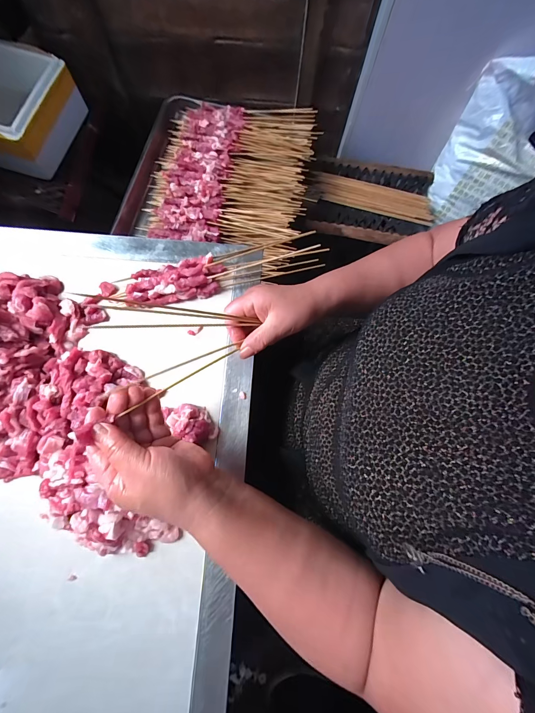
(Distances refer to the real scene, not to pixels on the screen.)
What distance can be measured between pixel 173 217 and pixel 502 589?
2.129 feet

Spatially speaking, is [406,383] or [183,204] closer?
[406,383]

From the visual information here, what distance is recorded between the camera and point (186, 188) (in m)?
0.592

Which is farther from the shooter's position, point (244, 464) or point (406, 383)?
point (244, 464)

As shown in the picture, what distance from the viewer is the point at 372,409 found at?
27.6 cm

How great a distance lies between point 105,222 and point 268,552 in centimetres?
108.5

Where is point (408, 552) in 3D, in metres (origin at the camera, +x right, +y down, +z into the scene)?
(0.100, 0.139, 0.229)

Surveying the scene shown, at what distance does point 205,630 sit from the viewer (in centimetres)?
34.4

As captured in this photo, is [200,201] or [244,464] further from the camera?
[200,201]

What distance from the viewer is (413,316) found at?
0.281 meters

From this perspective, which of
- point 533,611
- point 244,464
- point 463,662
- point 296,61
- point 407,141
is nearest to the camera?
point 533,611

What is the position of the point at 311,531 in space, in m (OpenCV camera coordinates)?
(0.041, 0.165, 0.303)

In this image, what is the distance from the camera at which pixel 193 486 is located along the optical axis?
0.869 feet

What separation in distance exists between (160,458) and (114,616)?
0.223 meters

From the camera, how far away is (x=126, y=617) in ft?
1.150

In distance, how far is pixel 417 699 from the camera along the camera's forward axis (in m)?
0.219

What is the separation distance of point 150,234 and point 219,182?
17.5 centimetres

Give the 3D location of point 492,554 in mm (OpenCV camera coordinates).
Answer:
(130, 114, 186)

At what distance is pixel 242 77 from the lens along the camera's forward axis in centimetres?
73.1

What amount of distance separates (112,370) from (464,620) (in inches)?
15.45

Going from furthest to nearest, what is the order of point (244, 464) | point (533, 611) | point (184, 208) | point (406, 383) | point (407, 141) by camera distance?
point (407, 141) → point (184, 208) → point (244, 464) → point (406, 383) → point (533, 611)

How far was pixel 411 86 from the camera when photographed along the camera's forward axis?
68.2cm

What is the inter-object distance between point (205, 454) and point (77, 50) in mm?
969
